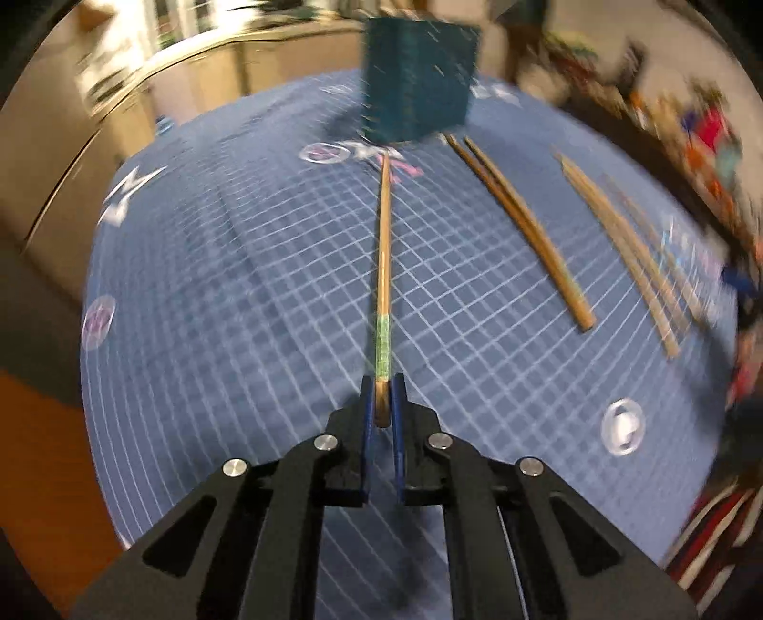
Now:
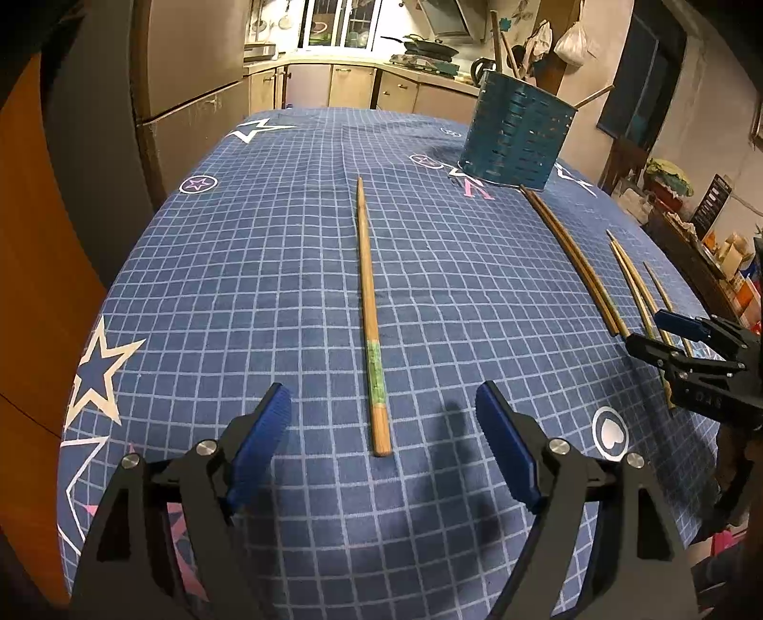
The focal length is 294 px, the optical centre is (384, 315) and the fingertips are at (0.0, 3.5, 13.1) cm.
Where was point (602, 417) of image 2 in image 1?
[614, 414]
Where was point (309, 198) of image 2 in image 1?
[217, 291]
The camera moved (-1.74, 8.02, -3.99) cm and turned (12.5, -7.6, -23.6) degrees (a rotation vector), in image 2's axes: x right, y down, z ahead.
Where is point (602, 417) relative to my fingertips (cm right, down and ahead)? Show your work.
Match in image 1: (614, 414)
Lens distortion: too large to triangulate
Depth by eye ≈ 13.2 cm
Right of the camera ≈ 13.2 cm
Down from the camera ≈ 6.1 cm
From the fingertips = (right, down, depth) - fingertips = (13.2, 6.1, 13.2) - (0.0, 3.5, 13.1) = (13.2, 2.6, 0.1) cm
Between the fingers? no
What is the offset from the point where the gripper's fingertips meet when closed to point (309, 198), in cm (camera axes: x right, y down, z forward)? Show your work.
Match in image 1: (217, 291)
Lens distortion: significant, but it mostly cancels in the depth
With the camera's turn undone = (217, 291) rotated by (-12.5, 7.6, 23.6) degrees = (275, 301)
Shift in y = 301 - 198 = 103 px
Pixels from centre = 301 - 315 = -14 px
Depth = (focal length * move down - pixels from centre * move ahead) / shift = (294 * 8.02 - (-14) * (-3.99)) / 103 = (2357.88 - 55.86) / 103 = 2302.02 / 103 = 22.3 cm
Right of the camera ≈ -6.1 cm
Down from the camera ≈ -9.7 cm
From the fingertips = (right, down, depth) - fingertips = (-6.1, -9.7, 22.3) - (0.0, 3.5, 13.1) = (-6.1, -13.2, 9.2) cm
Between the fingers? no
